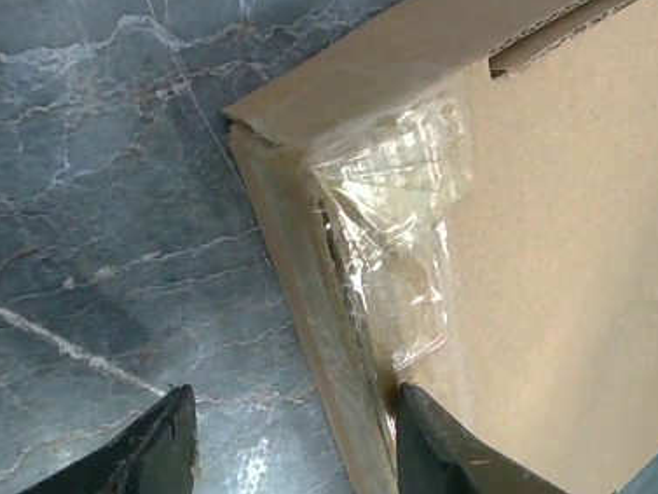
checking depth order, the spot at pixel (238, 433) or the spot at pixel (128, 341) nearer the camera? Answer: The spot at pixel (128, 341).
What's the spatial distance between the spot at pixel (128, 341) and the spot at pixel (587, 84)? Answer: Around 10.8 centimeters.
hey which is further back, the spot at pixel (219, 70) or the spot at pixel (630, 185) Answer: The spot at pixel (630, 185).
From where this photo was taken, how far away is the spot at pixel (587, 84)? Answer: Around 14.3 centimeters.
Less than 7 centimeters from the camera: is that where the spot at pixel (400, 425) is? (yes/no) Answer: No.
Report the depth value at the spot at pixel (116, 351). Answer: Around 14.1 centimeters.
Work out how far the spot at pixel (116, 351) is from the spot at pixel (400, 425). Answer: Around 6.1 centimeters.
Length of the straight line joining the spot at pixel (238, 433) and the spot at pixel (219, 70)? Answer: Around 9.1 centimeters.
